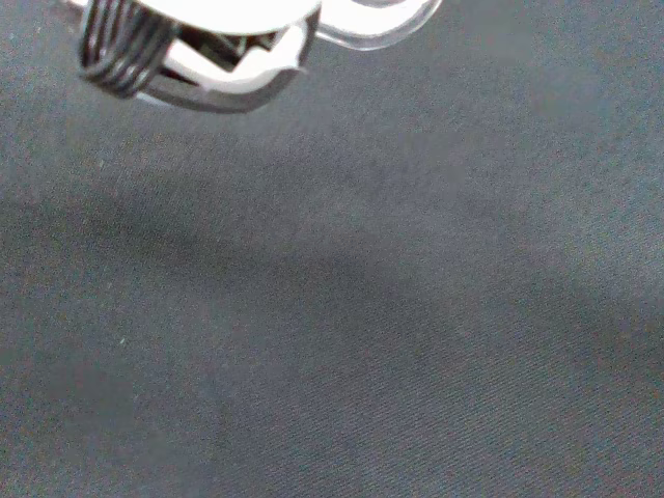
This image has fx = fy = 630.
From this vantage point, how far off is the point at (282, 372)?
Estimated at 160 millimetres.
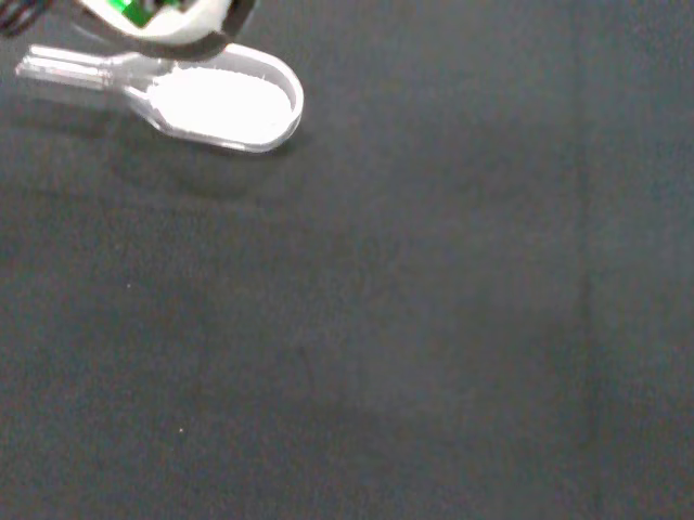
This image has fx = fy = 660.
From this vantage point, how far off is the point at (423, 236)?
Estimated at 230 millimetres.
